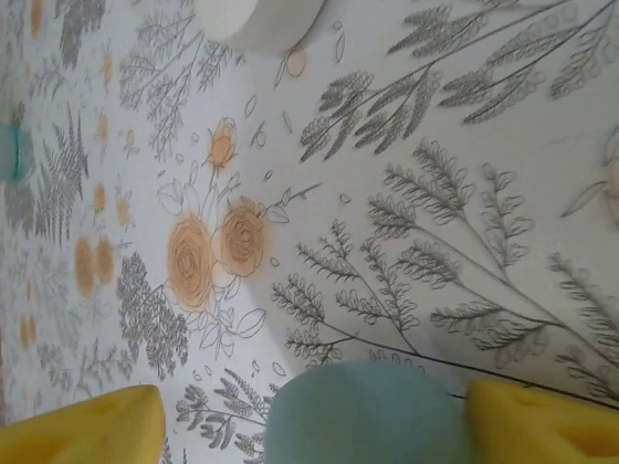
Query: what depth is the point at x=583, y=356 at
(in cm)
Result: Close to 8.2 cm.
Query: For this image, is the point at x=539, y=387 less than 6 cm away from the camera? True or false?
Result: false
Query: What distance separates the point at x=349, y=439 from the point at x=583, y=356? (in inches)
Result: Just about 1.9 in.
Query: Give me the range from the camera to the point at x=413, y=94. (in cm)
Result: I'd estimate 10.8 cm.
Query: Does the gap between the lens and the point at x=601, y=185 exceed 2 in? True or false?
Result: true
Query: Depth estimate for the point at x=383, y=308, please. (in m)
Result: About 0.116 m.
